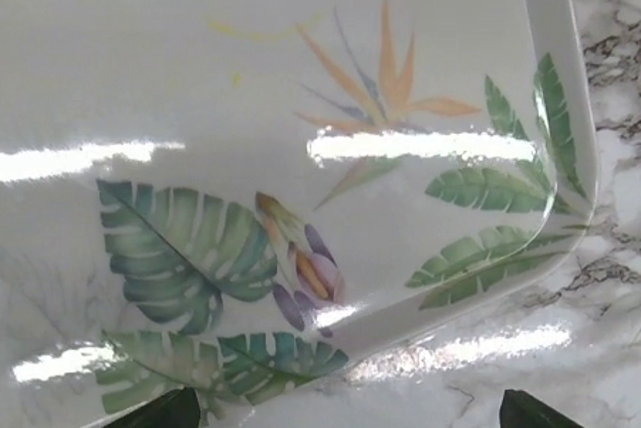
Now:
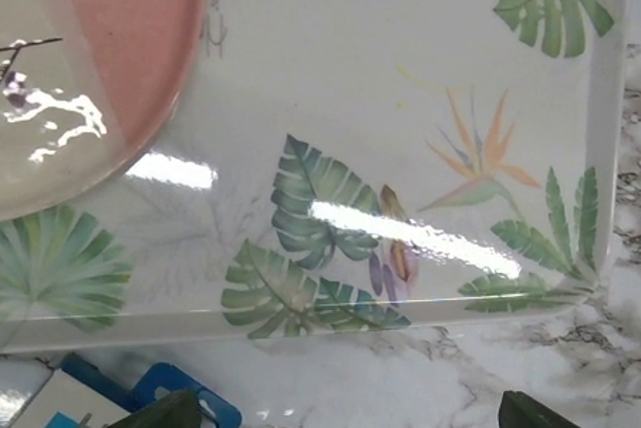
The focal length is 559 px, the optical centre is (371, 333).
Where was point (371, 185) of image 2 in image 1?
[239, 201]
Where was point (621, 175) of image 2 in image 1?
[595, 47]
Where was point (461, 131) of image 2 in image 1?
[339, 78]
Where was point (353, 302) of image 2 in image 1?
[271, 350]
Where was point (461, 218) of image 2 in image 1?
[379, 194]
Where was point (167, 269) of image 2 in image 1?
[20, 400]
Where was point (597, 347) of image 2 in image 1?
[618, 282]
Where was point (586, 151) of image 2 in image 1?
[532, 34]
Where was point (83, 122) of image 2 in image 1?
out of view
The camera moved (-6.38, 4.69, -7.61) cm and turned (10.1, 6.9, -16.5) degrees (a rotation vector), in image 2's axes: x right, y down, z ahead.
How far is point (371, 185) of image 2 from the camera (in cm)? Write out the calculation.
Same point in image 1: (239, 201)
Lens distortion: small
Corrected for the turn = (239, 201) rotated by (-10.1, -6.9, 16.5) degrees = (201, 257)
Shift in x = 201 - 371 = -170 px
Pixels from centre = 201 - 371 = -170 px
Depth = (focal length * move right - pixels from centre * move ahead) / shift = (559 * (-6.38) - (-170) * (-7.61)) / (-170) = (-3566.42 - 1293.7) / (-170) = -4860.12 / (-170) = 28.6 cm
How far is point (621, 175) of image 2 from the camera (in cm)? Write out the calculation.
Same point in image 1: (595, 47)
Lens distortion: small
Corrected for the turn = (595, 47) rotated by (-10.1, -6.9, 16.5) degrees = (561, 227)
Shift in x = 561 - 621 = -60 px
Pixels from centre = 561 - 371 = 190 px
Depth = (focal length * move right - pixels from centre * move ahead) / shift = (559 * (-6.38) - 190 * (-7.61)) / (-60) = (-3566.42 - (-1445.9)) / (-60) = -2120.52 / (-60) = 35.3 cm
